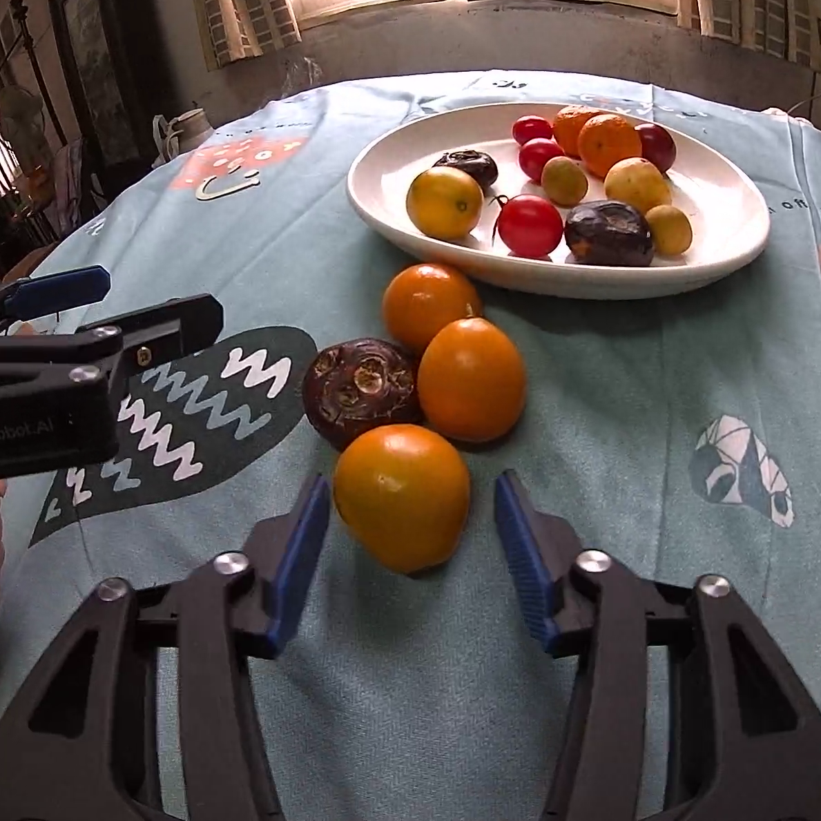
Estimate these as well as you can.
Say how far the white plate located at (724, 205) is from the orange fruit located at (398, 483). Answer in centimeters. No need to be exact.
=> Approximately 25 cm.
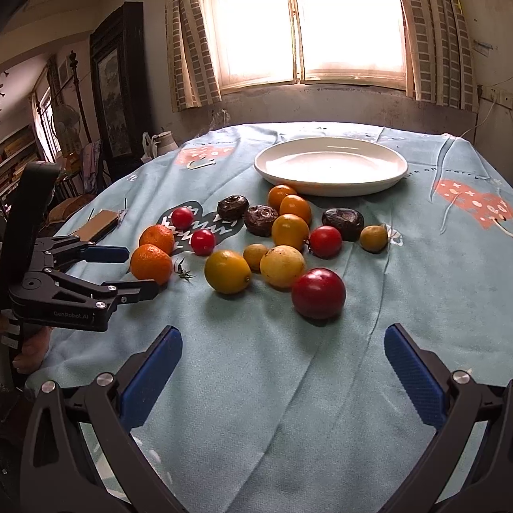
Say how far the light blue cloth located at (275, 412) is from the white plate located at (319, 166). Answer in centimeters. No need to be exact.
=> Approximately 39 cm.
